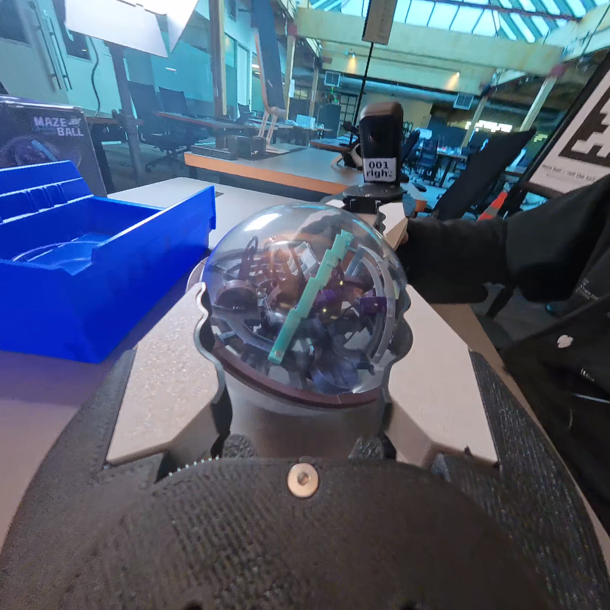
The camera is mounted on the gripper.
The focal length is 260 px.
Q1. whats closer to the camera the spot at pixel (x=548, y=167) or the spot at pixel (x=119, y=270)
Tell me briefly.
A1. The spot at pixel (x=119, y=270) is nearer the lens.

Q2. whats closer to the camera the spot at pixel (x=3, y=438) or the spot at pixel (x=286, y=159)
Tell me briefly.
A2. The spot at pixel (x=3, y=438) is nearer the lens.

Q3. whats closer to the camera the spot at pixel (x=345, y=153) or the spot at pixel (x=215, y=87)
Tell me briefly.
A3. The spot at pixel (x=345, y=153) is nearer the lens.

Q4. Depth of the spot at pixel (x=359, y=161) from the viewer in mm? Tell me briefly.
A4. Depth: 1095 mm.

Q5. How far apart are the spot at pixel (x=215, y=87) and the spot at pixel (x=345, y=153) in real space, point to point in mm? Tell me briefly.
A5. Roughly 5007 mm.

